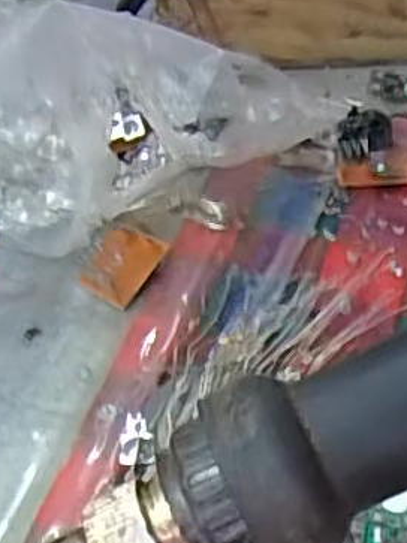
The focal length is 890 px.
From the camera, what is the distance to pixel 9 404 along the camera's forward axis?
0.723ft

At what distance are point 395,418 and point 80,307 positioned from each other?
0.155m

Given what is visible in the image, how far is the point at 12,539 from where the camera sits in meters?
0.193

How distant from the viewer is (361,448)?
101 mm

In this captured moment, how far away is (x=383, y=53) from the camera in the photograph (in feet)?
1.087

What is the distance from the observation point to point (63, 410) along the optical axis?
218mm

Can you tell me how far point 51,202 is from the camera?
0.275m

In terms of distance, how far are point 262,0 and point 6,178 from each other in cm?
11.0

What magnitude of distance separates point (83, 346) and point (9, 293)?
0.102ft

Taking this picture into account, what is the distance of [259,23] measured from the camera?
32.0 centimetres

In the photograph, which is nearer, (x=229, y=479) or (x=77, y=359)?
(x=229, y=479)

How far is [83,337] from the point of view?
0.237m

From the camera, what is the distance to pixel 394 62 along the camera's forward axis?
13.17 inches

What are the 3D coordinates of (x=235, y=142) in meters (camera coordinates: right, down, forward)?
(0.009, -0.036, 0.256)

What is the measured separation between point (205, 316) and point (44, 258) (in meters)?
0.060

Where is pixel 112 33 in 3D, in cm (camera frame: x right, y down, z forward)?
(-2.6, -6.7, 25.6)

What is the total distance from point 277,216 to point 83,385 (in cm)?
8.2

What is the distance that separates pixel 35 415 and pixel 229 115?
102 mm

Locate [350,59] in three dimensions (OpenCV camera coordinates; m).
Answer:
(0.054, -0.077, 0.332)
